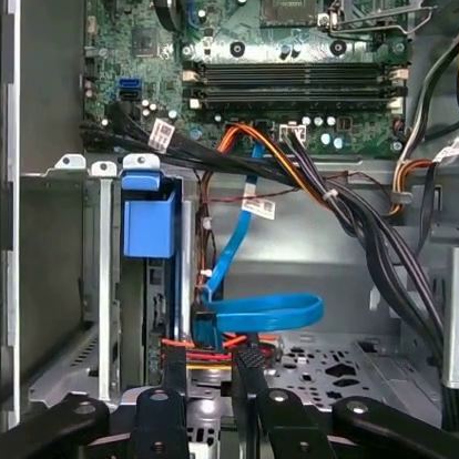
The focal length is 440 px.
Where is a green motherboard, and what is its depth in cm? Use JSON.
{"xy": [250, 54], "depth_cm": 33.6}
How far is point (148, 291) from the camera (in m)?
0.211
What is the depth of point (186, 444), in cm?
9.1
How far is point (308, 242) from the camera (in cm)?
35.2
